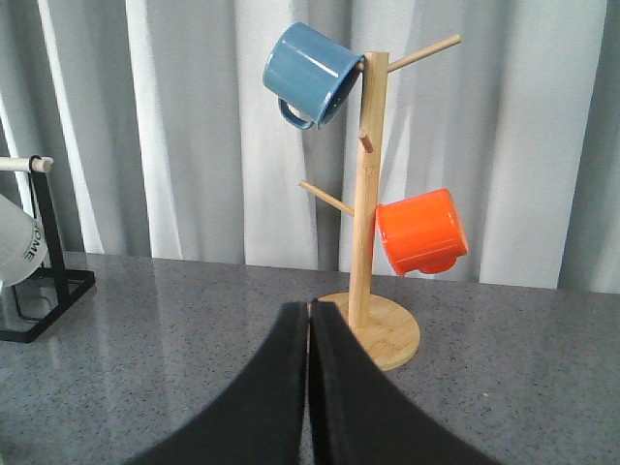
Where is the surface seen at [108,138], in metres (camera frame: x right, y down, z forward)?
(-0.273, -0.114, 0.660)

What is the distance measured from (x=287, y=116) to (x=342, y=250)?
0.237 metres

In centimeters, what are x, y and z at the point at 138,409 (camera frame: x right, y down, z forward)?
(-14.6, 16.3, 41.7)

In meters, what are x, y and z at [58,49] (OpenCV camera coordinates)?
(-0.304, -0.210, 0.589)

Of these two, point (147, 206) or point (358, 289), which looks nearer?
point (358, 289)

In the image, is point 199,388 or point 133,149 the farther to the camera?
point 133,149

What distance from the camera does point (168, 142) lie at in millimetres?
616

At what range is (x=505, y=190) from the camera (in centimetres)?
57.4

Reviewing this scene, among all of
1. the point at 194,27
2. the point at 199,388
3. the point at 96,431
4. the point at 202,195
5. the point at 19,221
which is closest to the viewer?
the point at 96,431

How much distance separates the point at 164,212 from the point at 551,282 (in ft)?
1.696

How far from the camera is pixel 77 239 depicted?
715mm

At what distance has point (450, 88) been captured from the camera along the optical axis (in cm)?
54.5

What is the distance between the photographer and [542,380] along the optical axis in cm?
45.7

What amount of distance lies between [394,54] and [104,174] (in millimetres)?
422

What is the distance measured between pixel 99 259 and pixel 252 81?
334 mm

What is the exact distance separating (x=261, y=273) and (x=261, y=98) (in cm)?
22.9

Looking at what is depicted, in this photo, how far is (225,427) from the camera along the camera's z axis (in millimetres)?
65

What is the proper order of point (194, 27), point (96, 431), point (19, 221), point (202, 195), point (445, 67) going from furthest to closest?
point (202, 195), point (194, 27), point (445, 67), point (19, 221), point (96, 431)

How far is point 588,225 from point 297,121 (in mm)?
387

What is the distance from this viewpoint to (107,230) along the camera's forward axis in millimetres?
693

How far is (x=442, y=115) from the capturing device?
21.84 inches

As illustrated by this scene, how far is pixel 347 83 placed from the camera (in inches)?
16.99
